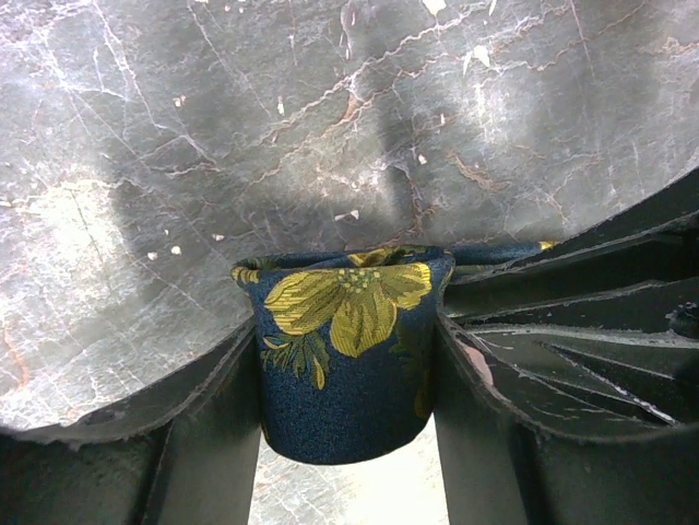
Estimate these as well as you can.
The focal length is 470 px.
### farther from camera: the point at (692,364) than the point at (685,74)?
No

### Tell me the distance between the camera and the point at (605,184). Report lengths in centimetres.
20.3cm

### Along the camera's viewing axis, how much farther is the point at (228,363) than the point at (191,419)? Report lengths in centimetres.
2.8cm

### Guess how far the point at (213,352) is from the lens. Report lengths in centimetres.
10.7cm

